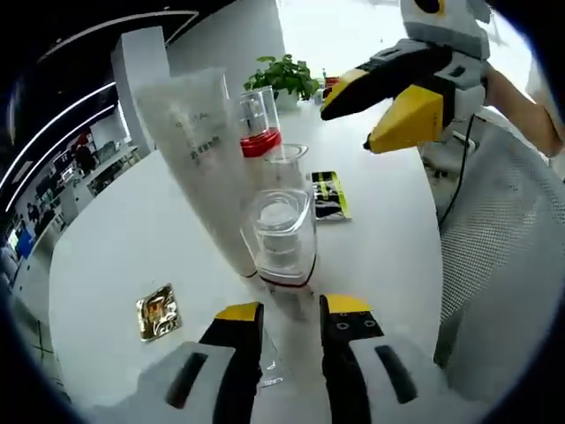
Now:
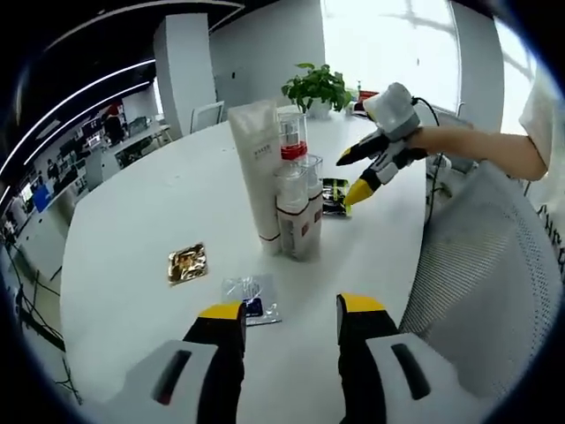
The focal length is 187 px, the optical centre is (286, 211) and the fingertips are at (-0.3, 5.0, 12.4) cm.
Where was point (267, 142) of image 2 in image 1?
[213, 134]
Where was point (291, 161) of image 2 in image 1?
[260, 158]
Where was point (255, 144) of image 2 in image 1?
[191, 136]
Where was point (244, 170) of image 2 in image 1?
[179, 179]
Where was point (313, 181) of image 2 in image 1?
[299, 183]
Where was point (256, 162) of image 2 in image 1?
[198, 166]
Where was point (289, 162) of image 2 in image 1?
[256, 160]
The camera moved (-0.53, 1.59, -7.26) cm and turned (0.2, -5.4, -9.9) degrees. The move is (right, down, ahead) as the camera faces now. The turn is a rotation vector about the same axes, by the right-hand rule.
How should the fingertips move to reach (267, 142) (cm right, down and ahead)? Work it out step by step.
In image 1: (213, 134)
Lens distortion: too large to triangulate
Depth by eye ≈ 16.8 cm
Right of the camera ≈ -1.9 cm
Down from the camera ≈ -6.5 cm
From the fingertips = (right, down, depth) − fingertips = (-1.9, -6.5, 16.8) − (-0.3, 5.0, 12.4) = (-1.6, -11.5, 4.4) cm
If I closed now, would that point be between the fingertips? no
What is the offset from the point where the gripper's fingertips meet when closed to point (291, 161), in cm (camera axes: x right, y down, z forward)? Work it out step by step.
In image 1: (260, 158)
Lens distortion: small
With the camera's turn undone = (260, 158) rotated by (-0.2, 5.4, 9.9) degrees = (287, 157)
Disparity in x = 287 − 291 = -4 px, too small to triangulate
Depth by eye ≈ 20.1 cm
Right of the camera = (x − centre x) × depth / focal length = (291 − 286) × 20.1 / 187 = 0.5 cm
Down from the camera = (y − centre y) × depth / focal length = (161 − 211) × 20.1 / 187 = -5.4 cm
From the fingertips = (right, down, depth) − fingertips = (0.5, -5.4, 20.1) − (-0.3, 5.0, 12.4) = (0.8, -10.4, 7.7) cm
If I closed now, would that point be between the fingertips? no
